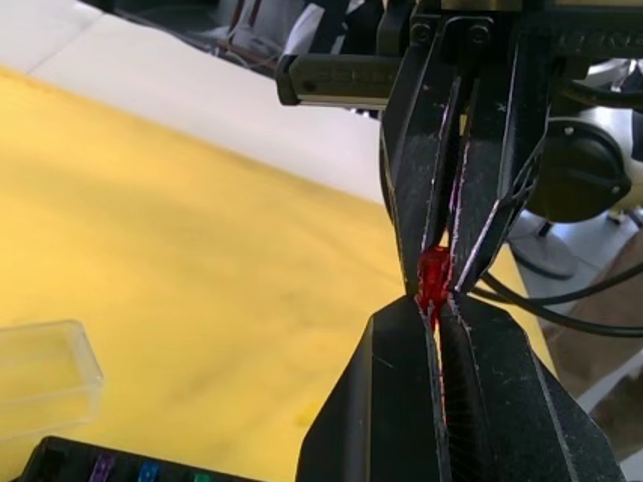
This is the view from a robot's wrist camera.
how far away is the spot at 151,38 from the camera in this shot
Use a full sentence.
From the lens, the spot at 151,38 is about 60.0 cm away.
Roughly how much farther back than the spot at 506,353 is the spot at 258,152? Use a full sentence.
Along the depth axis, the spot at 258,152 lies beyond the spot at 506,353 by 40.7 cm.
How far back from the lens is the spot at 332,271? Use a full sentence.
The distance from the camera to the spot at 332,271 is 38.3 cm.
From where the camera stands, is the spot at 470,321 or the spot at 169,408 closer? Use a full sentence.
Checking the spot at 470,321 against the spot at 169,408, the one with less depth is the spot at 470,321.
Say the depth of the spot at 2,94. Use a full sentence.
The estimated depth of the spot at 2,94 from the camera is 41.8 cm.
